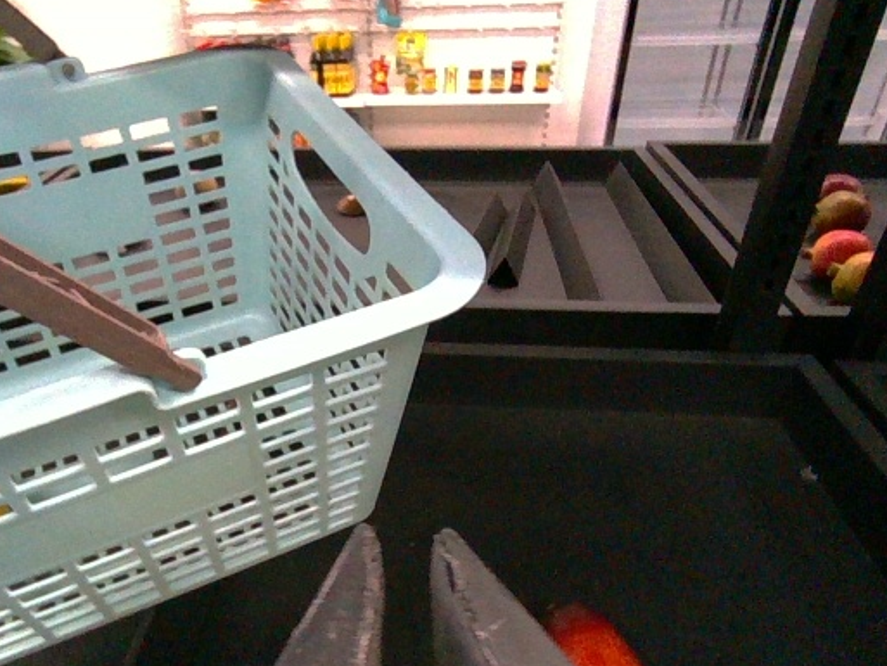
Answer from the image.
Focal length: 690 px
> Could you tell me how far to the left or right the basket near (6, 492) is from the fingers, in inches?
It's 5.0in left.
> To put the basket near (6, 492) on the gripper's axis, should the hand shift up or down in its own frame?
It's down in the gripper's frame.
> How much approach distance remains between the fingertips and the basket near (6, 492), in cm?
It's 11.2cm.
